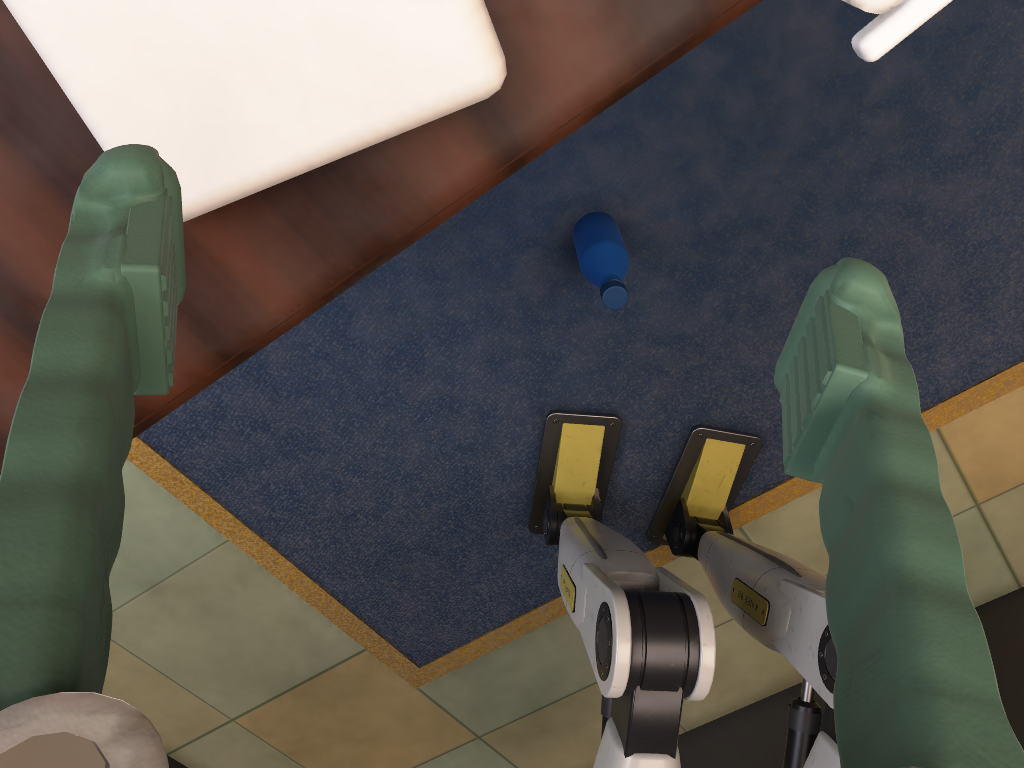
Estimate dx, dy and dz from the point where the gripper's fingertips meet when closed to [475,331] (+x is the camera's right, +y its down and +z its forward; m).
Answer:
(-0.045, -0.045, 0.917)

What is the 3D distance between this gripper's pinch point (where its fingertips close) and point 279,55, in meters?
0.106

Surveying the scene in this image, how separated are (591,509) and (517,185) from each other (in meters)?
0.465

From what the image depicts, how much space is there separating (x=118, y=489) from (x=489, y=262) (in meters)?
0.944

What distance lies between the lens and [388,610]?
1373mm

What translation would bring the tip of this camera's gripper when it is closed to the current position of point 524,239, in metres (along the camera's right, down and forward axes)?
(0.018, -0.152, 0.849)

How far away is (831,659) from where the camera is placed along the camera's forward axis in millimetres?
779

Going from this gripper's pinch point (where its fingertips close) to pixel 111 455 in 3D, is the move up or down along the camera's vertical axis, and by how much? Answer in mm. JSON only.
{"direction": "down", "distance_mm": 32}

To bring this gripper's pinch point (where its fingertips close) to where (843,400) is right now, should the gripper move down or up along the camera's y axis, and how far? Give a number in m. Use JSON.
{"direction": "down", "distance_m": 0.026}

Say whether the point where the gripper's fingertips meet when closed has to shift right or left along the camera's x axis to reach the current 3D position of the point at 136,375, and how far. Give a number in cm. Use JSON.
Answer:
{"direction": "left", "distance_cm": 5.9}

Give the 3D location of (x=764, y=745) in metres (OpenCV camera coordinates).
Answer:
(0.447, 0.639, 1.495)

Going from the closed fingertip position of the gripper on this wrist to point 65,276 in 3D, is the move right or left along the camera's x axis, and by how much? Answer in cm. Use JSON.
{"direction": "left", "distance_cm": 6.5}

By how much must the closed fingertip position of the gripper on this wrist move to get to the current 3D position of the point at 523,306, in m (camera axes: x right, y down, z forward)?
(0.017, -0.076, 0.900)

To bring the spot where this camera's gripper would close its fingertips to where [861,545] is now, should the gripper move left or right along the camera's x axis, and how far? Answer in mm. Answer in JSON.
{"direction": "right", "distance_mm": 51}

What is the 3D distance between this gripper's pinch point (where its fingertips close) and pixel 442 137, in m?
0.105

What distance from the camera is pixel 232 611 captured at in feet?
4.521

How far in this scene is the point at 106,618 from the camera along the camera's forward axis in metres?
0.097

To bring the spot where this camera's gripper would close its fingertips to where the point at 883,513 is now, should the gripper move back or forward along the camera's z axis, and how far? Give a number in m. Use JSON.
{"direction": "back", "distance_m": 0.059}

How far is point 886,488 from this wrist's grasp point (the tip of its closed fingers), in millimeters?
87

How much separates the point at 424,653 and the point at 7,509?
1.420 meters
